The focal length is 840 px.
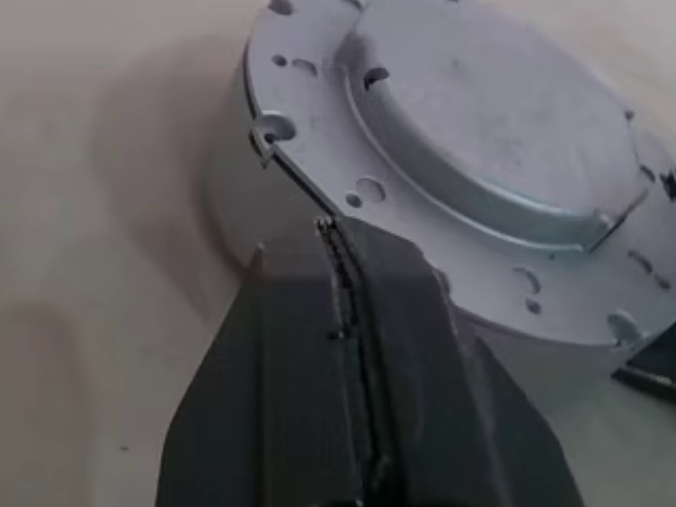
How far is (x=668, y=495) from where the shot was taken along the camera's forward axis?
0.539ft

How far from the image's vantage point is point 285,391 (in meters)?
0.065

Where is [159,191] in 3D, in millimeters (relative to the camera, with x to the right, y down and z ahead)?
(-34, -12, 155)

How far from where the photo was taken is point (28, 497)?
111mm

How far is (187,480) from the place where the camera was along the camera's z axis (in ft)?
0.205

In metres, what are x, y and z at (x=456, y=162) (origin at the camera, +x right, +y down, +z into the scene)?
(0.019, -0.015, 0.136)

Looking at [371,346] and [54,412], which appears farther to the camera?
[54,412]

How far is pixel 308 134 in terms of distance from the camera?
5.30 inches

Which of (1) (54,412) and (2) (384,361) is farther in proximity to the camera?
(1) (54,412)

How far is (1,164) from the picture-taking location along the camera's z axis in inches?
5.54

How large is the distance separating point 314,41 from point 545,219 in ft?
0.169

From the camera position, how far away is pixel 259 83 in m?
0.137

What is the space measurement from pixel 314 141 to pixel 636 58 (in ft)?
0.599

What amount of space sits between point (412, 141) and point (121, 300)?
0.055 m

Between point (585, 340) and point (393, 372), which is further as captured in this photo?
point (585, 340)

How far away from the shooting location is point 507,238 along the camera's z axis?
0.140m

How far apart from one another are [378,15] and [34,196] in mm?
71

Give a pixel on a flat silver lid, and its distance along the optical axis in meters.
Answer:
(494, 109), 0.149 meters
